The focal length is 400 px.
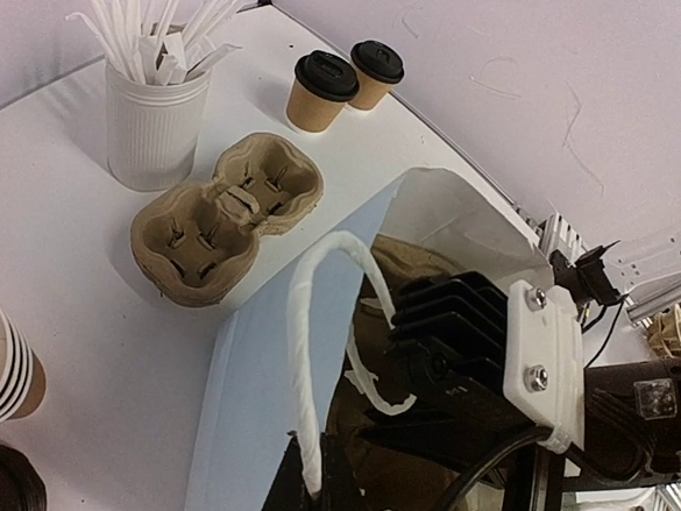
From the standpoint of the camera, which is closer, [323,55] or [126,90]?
[126,90]

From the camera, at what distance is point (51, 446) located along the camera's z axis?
0.249 meters

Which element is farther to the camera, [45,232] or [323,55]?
[323,55]

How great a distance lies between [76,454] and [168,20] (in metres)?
0.405

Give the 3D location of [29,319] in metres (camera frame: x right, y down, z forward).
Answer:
(-0.289, 0.062, 0.286)

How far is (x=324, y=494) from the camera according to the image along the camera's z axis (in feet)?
0.222

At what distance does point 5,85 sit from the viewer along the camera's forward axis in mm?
349

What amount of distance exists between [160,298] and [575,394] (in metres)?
0.352

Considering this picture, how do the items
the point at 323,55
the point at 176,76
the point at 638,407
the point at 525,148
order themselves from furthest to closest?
the point at 525,148, the point at 323,55, the point at 176,76, the point at 638,407

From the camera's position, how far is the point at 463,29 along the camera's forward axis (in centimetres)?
58.2

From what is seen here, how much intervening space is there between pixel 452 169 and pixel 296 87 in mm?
312

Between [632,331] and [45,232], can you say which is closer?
[45,232]

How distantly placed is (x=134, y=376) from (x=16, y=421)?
0.407ft

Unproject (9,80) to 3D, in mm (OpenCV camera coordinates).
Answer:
(-428, -228, 351)

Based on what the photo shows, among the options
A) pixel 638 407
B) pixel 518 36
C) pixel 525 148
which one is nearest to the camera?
pixel 638 407

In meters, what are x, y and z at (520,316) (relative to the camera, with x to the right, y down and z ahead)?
(0.049, 0.016, 0.099)

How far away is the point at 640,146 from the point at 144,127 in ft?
2.419

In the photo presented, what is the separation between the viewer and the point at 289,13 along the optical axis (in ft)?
2.349

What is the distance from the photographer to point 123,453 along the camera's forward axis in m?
0.277

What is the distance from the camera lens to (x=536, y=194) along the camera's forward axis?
0.705 m

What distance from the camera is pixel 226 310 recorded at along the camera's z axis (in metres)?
0.381

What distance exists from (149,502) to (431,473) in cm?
24.3

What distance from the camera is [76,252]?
0.335 meters
